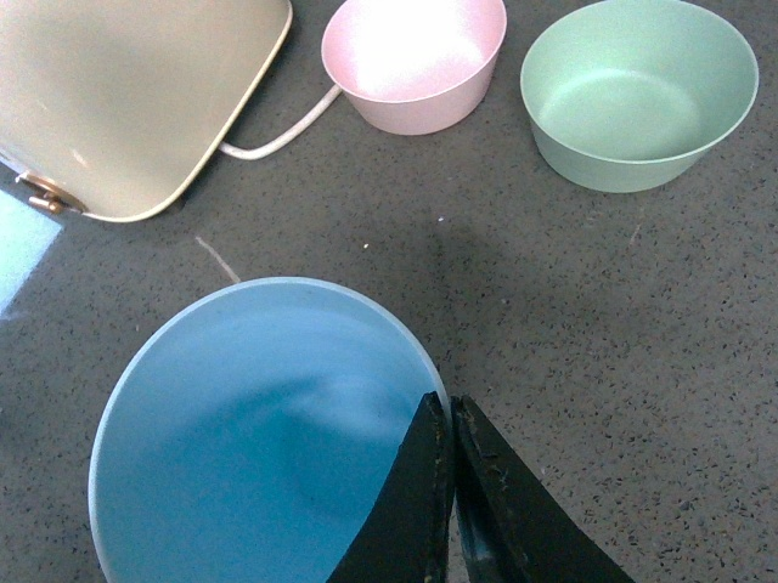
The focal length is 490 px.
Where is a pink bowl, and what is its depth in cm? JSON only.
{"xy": [413, 55], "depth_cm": 34.2}
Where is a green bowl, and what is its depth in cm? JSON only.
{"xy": [638, 92], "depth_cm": 29.8}
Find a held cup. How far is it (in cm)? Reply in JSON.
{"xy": [243, 439], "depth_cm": 14.7}
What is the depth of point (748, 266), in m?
0.252
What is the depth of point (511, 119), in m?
0.312
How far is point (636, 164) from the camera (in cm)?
23.6
